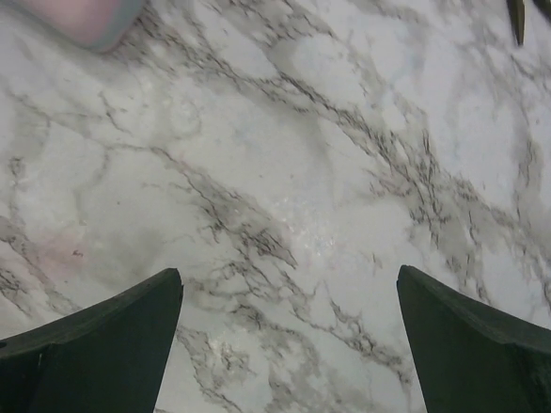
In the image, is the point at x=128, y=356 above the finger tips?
no
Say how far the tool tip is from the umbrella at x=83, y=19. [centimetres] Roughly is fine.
20
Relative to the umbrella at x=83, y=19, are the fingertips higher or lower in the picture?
lower
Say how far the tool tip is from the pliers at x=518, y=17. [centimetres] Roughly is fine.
33
